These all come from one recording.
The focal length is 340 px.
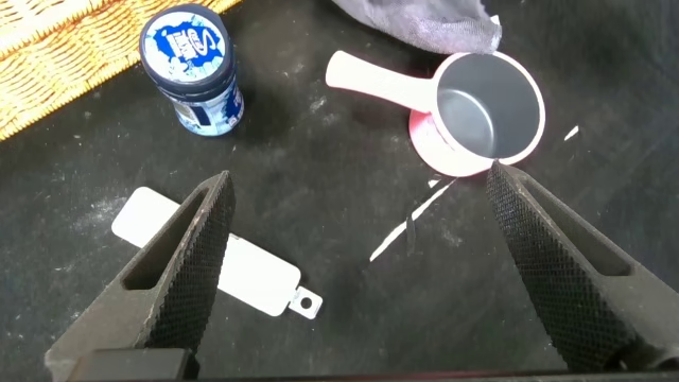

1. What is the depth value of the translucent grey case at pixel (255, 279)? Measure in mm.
229
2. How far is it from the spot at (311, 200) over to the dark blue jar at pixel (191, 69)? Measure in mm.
122
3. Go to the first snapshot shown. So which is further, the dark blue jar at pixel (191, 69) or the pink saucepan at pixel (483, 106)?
pink saucepan
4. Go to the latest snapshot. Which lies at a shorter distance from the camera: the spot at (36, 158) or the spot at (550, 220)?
spot at (550, 220)
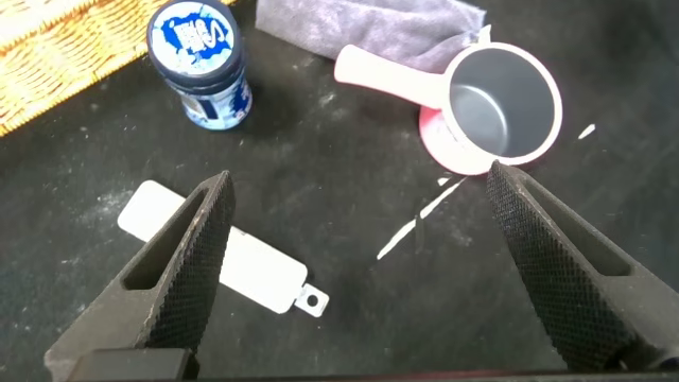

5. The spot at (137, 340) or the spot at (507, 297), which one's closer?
spot at (137, 340)
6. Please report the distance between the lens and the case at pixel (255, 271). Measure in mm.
227
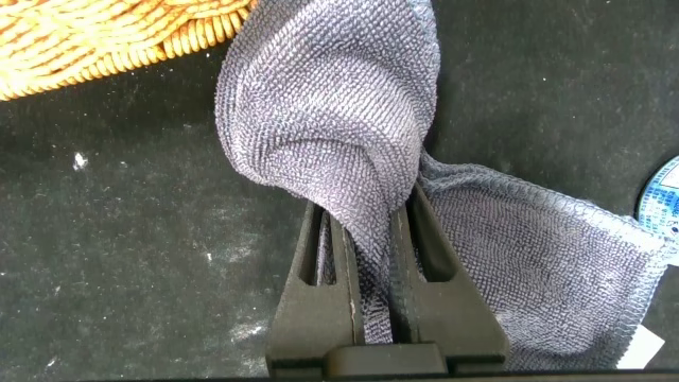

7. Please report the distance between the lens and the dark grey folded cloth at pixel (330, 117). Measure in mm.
81
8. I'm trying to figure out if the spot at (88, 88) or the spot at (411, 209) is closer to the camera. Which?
spot at (411, 209)
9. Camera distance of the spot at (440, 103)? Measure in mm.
123
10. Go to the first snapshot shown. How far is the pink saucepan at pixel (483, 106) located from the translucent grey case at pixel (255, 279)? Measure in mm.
232
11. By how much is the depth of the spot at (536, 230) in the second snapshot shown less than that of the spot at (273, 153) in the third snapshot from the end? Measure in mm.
170
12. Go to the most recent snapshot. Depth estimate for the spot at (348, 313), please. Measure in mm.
70
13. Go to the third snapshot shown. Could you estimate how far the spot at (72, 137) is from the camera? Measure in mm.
118
